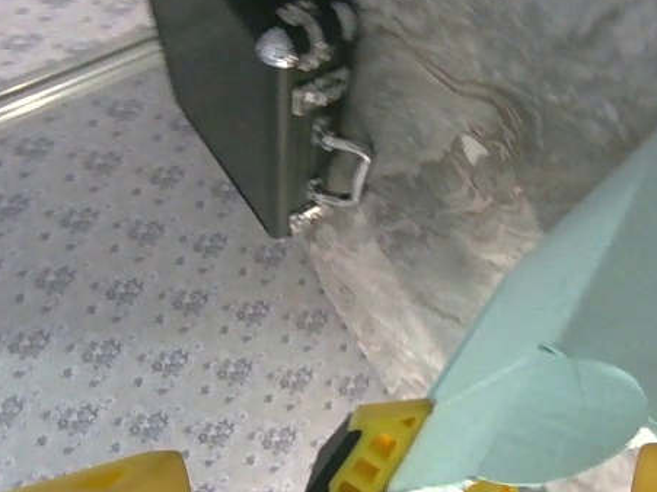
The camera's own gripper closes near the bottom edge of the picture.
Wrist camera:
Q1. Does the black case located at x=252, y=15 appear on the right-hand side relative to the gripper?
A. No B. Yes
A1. A. No

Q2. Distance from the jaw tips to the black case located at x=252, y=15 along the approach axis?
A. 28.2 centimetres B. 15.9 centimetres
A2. A. 28.2 centimetres

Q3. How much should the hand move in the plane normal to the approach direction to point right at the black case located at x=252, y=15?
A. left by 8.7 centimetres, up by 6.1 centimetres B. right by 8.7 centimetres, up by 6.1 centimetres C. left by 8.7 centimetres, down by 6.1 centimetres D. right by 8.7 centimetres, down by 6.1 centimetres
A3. A. left by 8.7 centimetres, up by 6.1 centimetres

